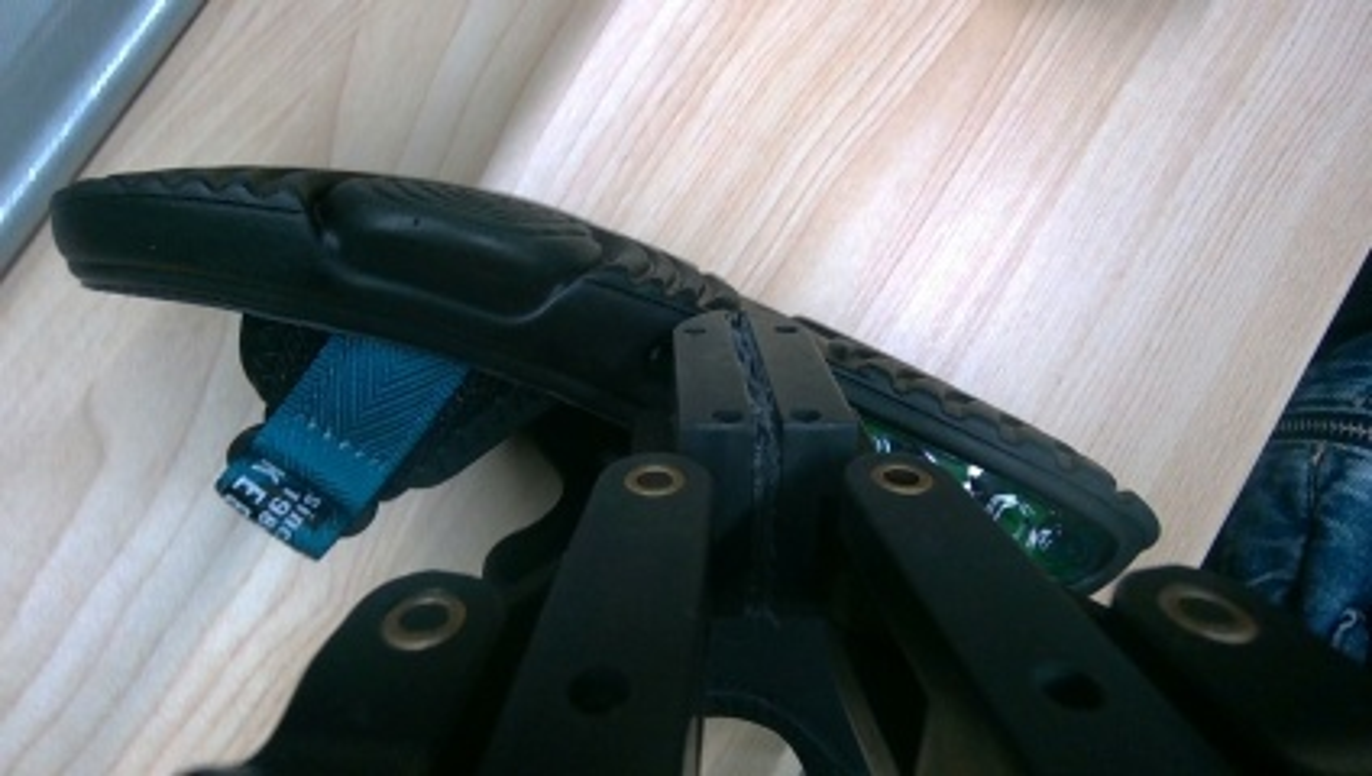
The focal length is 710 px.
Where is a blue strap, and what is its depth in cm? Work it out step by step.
Location: (331, 444)
Opposite edges: (266, 528), (411, 349)
Size in pixels = sqrt((411 - 266)^2 + (528 - 349)^2) = 230 px
Physical size ≈ 3.3 cm
Distance from the camera = focal length * physical size / size in pixels = 710 * 3.3 / 230 = 10.2 cm
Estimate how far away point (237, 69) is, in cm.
17.6
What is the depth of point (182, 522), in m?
0.166
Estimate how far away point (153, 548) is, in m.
0.165
